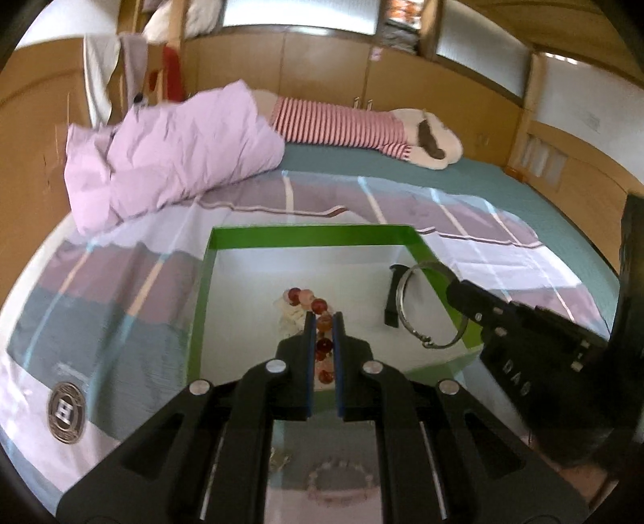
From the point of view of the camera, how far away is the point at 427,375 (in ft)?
0.62

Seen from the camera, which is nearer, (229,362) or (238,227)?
(229,362)

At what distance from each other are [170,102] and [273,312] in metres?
0.95

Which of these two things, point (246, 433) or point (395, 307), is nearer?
point (246, 433)

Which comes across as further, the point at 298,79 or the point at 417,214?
the point at 298,79

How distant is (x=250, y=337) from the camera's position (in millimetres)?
254

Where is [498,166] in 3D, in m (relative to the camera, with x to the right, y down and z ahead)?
(1.134, -0.578, 1.221)

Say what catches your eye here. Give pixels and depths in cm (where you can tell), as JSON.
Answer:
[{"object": "bead bracelet", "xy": [338, 480]}, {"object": "green box", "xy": [310, 236], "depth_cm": 31.9}, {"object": "pink pillow", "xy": [169, 149], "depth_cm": 40.1}]

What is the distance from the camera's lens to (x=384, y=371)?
2.84 inches

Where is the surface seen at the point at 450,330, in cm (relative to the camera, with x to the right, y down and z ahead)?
(15.2, 8.8, 25.7)

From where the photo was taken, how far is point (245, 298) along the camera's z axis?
29.3 cm

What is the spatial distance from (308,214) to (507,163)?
152.8 cm

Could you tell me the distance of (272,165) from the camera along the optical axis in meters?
0.57

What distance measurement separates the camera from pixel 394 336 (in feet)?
0.90

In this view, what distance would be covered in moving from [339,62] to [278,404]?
3.874ft

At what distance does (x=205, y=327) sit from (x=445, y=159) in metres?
0.95

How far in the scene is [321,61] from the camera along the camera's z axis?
828 mm

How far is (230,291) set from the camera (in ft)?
0.95
